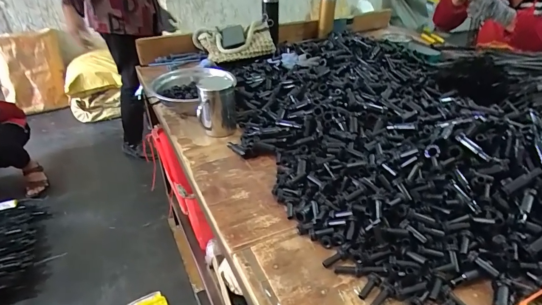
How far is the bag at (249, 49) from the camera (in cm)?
115.0
